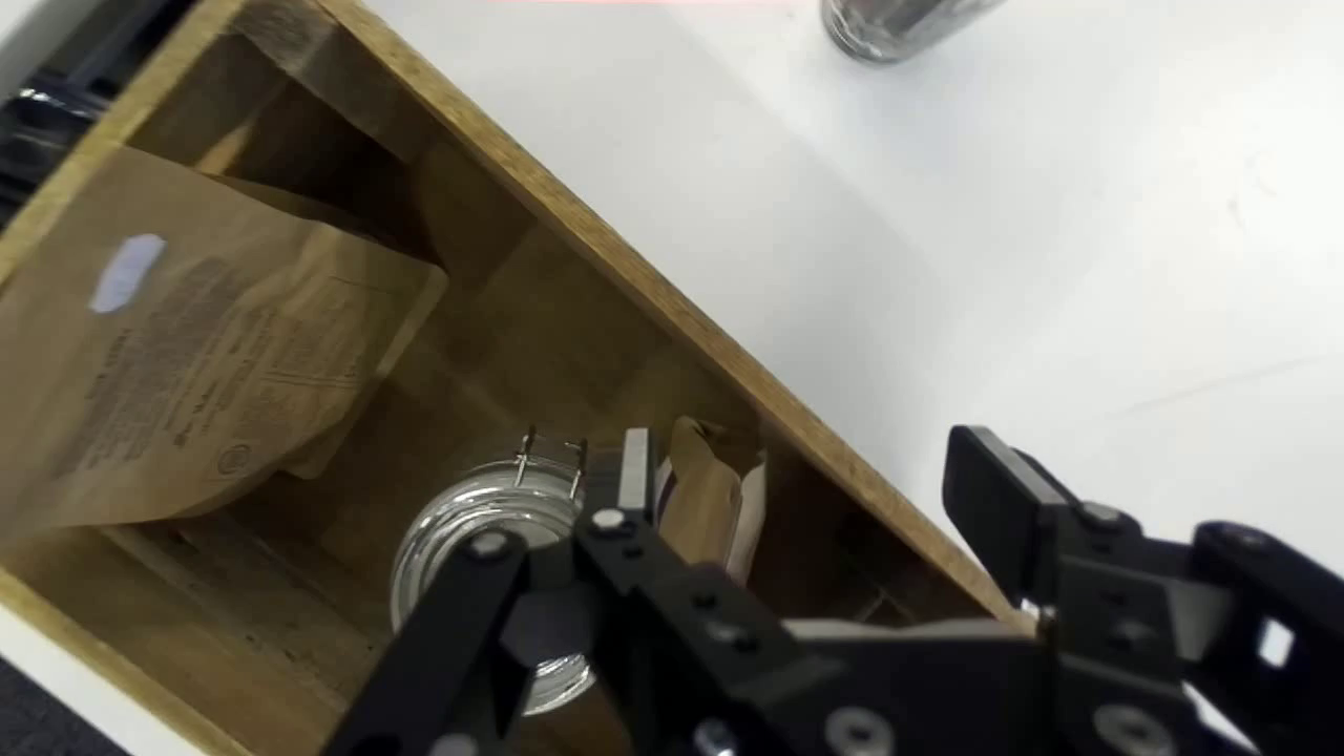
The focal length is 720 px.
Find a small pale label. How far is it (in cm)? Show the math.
Position in the image: (127, 273)
Endpoints: (99, 313), (151, 234)
Span in pixels = √((151 − 99)² + (313 − 234)²) = 95 px
True span ≈ 2.6 cm
Depth = focal length × true span / span in pixels = 720 × 2.6 / 95 = 19.7 cm
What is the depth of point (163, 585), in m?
0.271
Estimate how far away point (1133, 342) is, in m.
0.399
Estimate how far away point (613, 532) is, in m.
0.117
